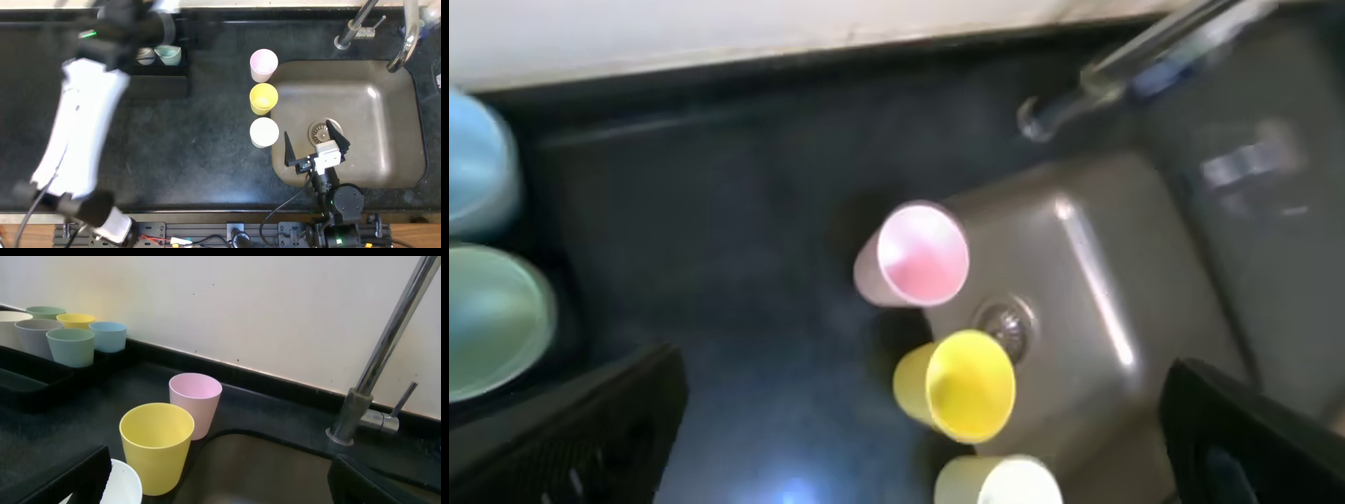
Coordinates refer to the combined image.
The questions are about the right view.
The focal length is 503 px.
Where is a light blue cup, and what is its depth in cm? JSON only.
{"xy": [455, 157], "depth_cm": 27.2}
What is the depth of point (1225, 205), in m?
0.70
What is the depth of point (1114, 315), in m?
0.55
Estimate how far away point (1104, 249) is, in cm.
57.2
